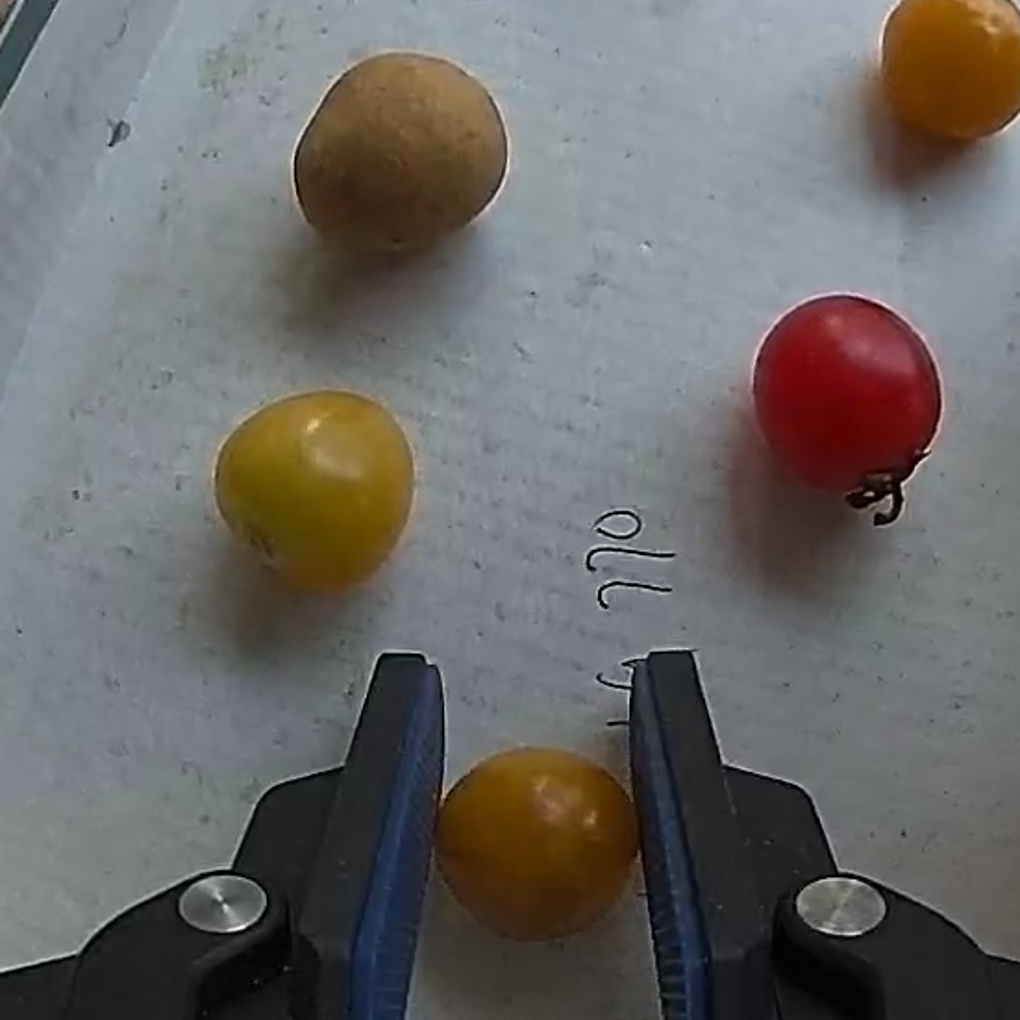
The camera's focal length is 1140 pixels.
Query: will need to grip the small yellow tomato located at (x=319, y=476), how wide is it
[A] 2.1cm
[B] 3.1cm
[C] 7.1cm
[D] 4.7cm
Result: [A] 2.1cm
